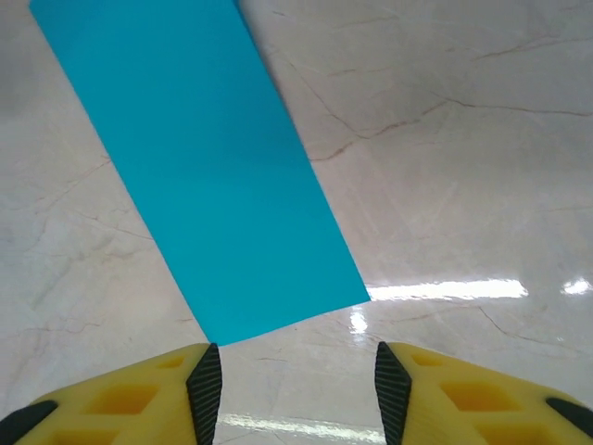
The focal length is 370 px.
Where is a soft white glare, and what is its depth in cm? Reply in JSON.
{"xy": [486, 287], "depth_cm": 15.1}
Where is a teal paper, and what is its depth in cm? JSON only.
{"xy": [171, 82], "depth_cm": 17.3}
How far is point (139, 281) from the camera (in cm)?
21.6
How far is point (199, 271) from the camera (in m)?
0.199
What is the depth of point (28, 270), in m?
0.248
